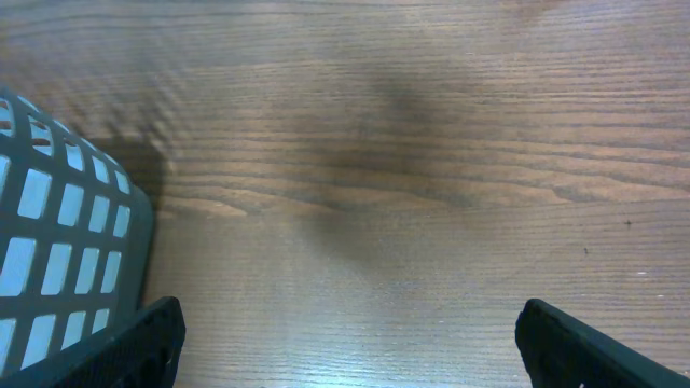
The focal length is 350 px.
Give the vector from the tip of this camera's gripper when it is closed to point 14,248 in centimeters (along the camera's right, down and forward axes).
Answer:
(-14.9, -1.0, 6.1)

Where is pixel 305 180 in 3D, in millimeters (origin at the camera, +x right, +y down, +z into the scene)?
(-34, -12, 284)

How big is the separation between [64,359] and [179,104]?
0.292 meters

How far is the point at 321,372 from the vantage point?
0.812ft

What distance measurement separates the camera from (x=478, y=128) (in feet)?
0.928

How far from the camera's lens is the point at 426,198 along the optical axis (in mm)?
272

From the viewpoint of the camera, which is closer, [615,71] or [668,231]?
[668,231]

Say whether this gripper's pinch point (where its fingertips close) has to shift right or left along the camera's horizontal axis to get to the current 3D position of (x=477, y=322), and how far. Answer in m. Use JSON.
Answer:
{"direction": "right", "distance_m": 0.093}

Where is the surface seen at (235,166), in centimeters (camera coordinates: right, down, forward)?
(-9.4, -2.4, 29.3)

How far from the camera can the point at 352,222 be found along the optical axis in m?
0.273

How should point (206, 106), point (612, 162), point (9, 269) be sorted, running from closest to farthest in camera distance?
point (9, 269) → point (612, 162) → point (206, 106)

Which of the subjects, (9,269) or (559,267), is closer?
(9,269)

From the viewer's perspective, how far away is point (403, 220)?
26.9 cm

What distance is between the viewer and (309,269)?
0.874 ft

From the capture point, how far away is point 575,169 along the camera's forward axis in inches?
10.54

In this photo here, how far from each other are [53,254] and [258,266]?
12.6cm

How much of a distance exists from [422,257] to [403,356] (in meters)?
0.071

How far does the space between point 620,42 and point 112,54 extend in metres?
0.457

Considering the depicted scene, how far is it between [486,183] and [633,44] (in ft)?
0.581

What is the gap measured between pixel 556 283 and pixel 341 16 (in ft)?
0.937

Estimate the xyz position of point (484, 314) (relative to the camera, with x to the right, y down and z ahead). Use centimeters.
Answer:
(9.7, 8.5, 24.8)

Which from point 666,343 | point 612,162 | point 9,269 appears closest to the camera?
point 9,269

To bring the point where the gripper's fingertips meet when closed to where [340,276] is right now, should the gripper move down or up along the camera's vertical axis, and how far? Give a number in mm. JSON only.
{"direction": "down", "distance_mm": 27}

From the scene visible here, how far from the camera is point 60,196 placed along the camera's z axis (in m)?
0.181

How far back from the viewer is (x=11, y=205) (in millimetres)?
154

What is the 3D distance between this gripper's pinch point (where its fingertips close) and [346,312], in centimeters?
16.9

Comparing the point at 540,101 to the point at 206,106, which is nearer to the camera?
the point at 540,101
